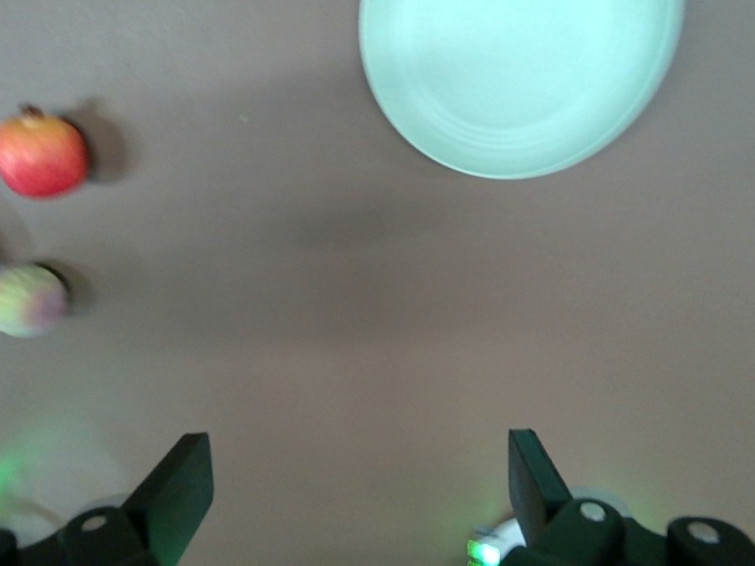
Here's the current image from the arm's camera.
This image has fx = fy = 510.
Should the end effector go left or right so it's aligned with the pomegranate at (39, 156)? left
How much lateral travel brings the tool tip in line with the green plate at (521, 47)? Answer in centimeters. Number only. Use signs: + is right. 11.0
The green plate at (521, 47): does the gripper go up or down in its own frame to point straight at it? up
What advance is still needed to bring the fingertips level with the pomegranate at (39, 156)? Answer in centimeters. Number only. 30.3
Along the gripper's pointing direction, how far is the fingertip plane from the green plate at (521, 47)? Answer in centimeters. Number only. 24.0
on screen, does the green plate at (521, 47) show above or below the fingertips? above
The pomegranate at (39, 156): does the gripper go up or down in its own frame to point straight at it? up
